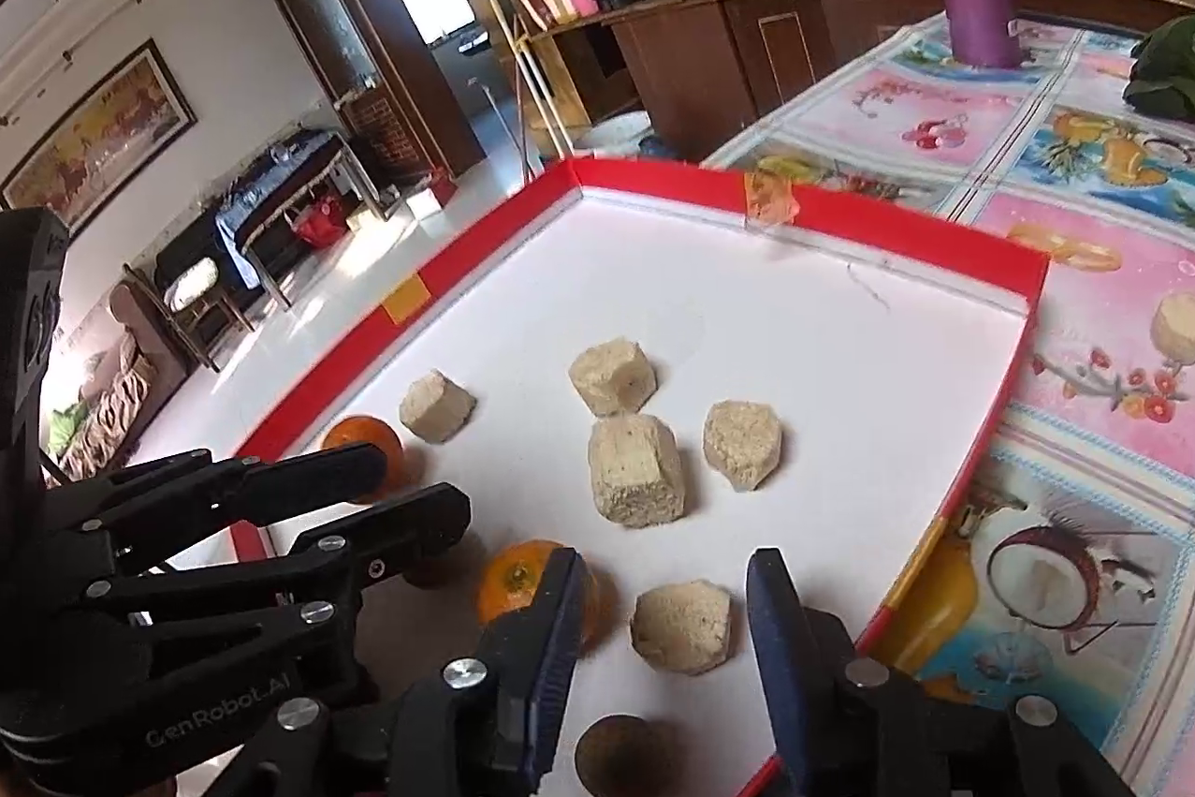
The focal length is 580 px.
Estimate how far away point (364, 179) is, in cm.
308.2
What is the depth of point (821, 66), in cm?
123.5
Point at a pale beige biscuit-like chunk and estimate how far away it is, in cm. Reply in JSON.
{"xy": [637, 484], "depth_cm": 15.1}
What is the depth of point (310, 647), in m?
0.082
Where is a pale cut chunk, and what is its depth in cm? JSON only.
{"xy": [679, 624], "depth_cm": 13.3}
